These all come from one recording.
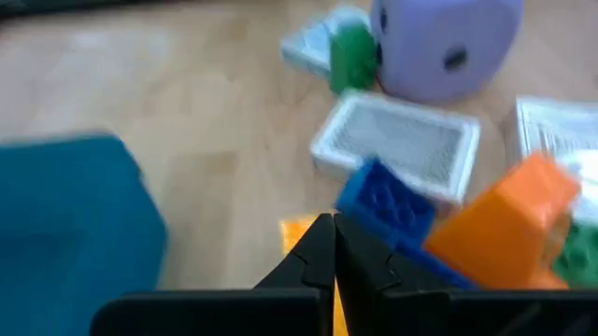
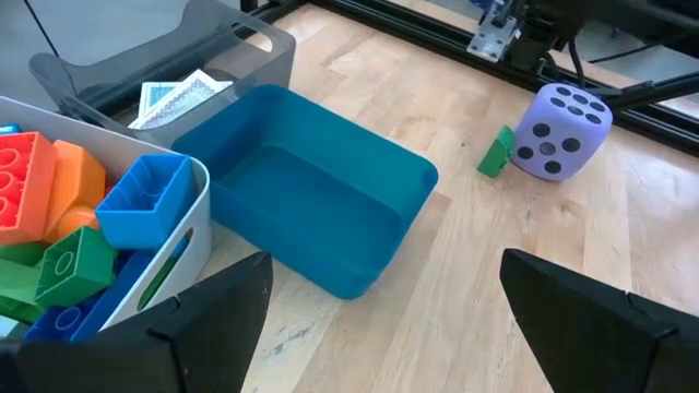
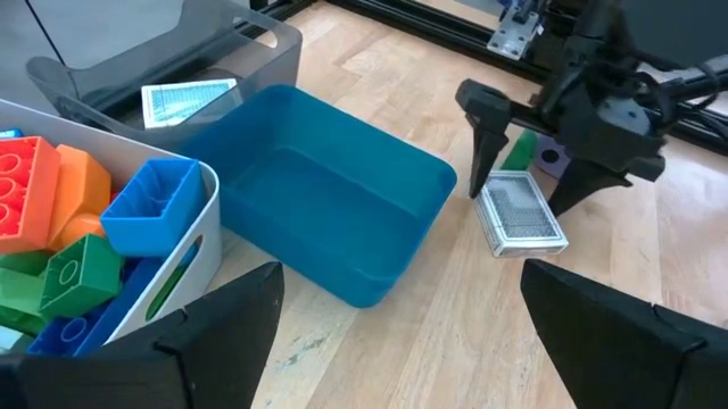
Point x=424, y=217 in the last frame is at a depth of 33 centimetres.
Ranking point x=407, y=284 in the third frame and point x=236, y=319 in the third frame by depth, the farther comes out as point x=407, y=284 in the third frame.
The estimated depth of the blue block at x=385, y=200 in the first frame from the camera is 16 centimetres.
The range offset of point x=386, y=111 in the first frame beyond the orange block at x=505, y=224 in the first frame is 10 centimetres.
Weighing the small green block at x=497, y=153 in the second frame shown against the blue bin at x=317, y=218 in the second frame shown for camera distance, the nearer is the blue bin.
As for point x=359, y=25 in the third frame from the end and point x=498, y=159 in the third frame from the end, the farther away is point x=359, y=25 in the third frame from the end.
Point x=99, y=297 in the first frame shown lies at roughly 11 centimetres from the camera.
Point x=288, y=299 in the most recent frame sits 28 centimetres from the camera.
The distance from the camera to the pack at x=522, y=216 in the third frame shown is 34 centimetres.
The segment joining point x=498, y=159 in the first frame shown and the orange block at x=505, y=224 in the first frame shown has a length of 11 centimetres.
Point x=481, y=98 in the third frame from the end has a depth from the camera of 23 centimetres.
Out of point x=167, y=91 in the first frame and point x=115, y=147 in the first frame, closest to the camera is point x=115, y=147 in the first frame.
